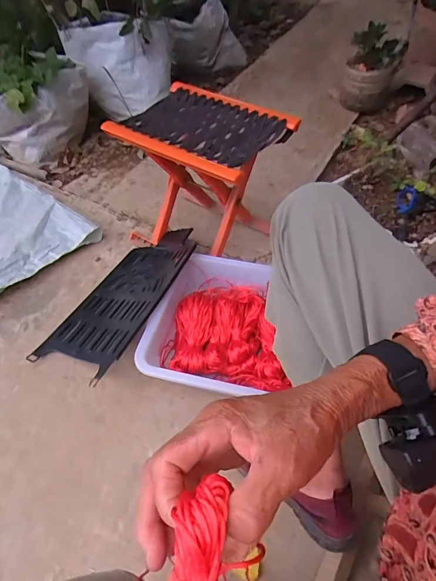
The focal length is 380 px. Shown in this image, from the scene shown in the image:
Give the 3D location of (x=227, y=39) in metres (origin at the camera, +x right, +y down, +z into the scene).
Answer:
(0.045, -1.166, 1.780)

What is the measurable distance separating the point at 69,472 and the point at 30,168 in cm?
100.3

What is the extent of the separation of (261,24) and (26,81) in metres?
1.42

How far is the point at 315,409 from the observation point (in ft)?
0.77

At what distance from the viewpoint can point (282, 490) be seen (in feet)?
0.67

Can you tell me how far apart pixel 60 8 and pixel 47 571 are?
153.6cm

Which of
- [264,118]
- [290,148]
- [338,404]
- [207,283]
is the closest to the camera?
[338,404]

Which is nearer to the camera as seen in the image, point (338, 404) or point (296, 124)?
point (338, 404)

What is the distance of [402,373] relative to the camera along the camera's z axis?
0.26 m

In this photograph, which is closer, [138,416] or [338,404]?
[338,404]

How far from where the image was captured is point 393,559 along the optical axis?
0.30m

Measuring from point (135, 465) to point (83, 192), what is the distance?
2.807 feet

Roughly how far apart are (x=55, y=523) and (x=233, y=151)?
2.374ft

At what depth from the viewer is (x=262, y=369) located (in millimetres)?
724

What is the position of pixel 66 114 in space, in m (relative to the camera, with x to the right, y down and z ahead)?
(-0.515, -0.601, 1.305)

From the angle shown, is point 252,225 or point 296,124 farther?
point 252,225

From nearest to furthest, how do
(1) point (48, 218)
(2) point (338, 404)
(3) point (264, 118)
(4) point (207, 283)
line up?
(2) point (338, 404) → (3) point (264, 118) → (4) point (207, 283) → (1) point (48, 218)

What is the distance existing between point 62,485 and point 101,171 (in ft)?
3.11

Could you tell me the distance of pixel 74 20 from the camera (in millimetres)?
1290

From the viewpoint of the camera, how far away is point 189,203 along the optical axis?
1128 millimetres

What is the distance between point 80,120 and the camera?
141.9 centimetres

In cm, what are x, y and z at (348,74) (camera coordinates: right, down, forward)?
(42.9, -71.1, 126.3)

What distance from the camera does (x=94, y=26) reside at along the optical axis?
1322 millimetres
